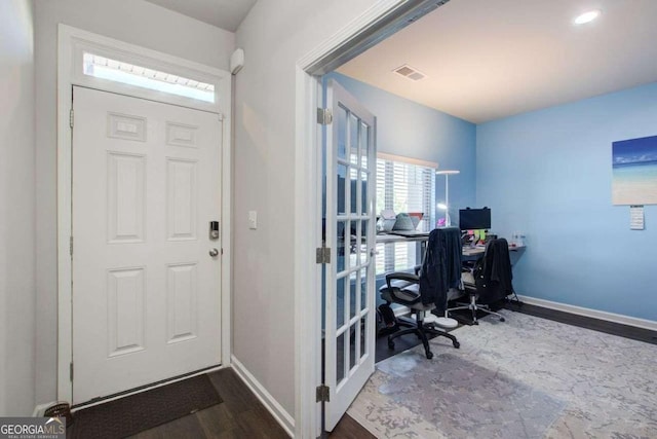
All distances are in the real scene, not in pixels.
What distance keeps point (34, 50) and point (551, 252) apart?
548 centimetres

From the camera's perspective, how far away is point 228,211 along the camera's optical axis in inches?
91.8

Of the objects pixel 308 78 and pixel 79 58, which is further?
pixel 79 58

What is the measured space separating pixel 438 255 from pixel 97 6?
3059 millimetres

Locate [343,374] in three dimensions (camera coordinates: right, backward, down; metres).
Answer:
(0.09, -1.84, 0.98)

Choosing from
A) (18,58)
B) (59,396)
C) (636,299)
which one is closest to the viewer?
(18,58)

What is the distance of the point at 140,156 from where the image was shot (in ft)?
6.55

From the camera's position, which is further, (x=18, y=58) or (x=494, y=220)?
(x=494, y=220)

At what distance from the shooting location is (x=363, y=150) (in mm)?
2092

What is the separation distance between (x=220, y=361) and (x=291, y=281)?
4.10 feet

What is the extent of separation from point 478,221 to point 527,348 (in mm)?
1882

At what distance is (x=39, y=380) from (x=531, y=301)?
5235mm

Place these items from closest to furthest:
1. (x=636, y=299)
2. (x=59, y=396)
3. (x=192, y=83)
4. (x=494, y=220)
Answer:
(x=59, y=396), (x=192, y=83), (x=636, y=299), (x=494, y=220)

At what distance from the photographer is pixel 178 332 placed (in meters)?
2.16

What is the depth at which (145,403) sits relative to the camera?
1869 mm

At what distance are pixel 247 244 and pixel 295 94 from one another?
3.58 feet

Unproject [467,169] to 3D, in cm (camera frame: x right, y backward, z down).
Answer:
(221, -463, -80)

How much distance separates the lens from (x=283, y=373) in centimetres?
170

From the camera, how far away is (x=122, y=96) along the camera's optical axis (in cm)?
194

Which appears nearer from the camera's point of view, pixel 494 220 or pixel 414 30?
pixel 414 30

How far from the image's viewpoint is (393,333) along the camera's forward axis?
283 centimetres

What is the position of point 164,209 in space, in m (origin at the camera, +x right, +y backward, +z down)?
(-1.18, -2.09, -0.07)

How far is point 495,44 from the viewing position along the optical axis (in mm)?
2486
